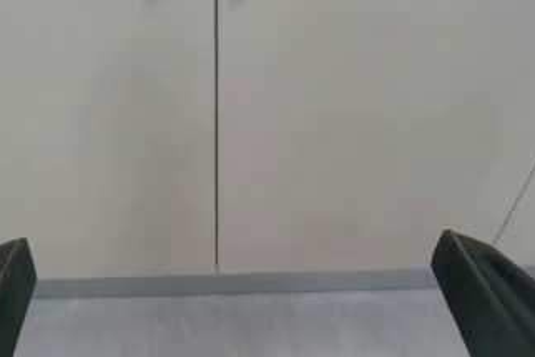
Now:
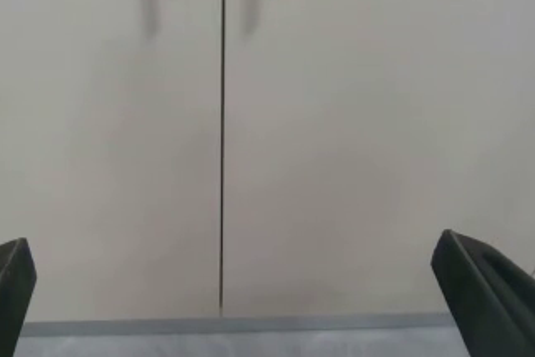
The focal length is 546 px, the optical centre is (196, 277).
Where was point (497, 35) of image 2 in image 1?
[454, 0]
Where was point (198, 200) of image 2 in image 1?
[194, 157]
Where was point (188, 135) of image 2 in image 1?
[184, 94]
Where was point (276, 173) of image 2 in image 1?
[264, 131]
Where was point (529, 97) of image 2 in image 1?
[485, 57]
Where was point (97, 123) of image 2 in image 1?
[103, 83]
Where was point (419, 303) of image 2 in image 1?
[401, 262]
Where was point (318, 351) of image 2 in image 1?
[307, 310]
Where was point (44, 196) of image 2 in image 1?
[55, 154]
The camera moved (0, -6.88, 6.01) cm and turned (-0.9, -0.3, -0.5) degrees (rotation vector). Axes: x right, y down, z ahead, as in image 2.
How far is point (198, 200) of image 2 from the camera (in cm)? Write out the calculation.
Same point in image 1: (194, 157)
Lens distortion: small
With the camera's turn undone = (194, 157) rotated by (0.9, 0.3, 0.5) degrees = (198, 148)
Disparity in y = 148 - 200 = -52 px
Pixels from centre = 148 - 277 = -129 px
Depth = (focal length * move down - pixels from centre * move ahead) / disparity = (546 * (-6.88) - (-129) * 6.01) / (-52) = (-3756.48 - (-775.29)) / (-52) = -2981.19 / (-52) = 57.3 cm
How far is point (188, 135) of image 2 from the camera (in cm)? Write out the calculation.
Same point in image 1: (184, 94)
Lens distortion: small
With the camera's turn undone = (184, 94) rotated by (0.9, 0.3, 0.5) degrees = (188, 84)
Disparity in y = 84 - 135 = -51 px
Pixels from centre = 84 - 277 = -193 px
Depth = (focal length * move down - pixels from centre * move ahead) / disparity = (546 * (-6.88) - (-193) * 6.01) / (-51) = (-3756.48 - (-1159.93)) / (-51) = -2596.55 / (-51) = 50.9 cm
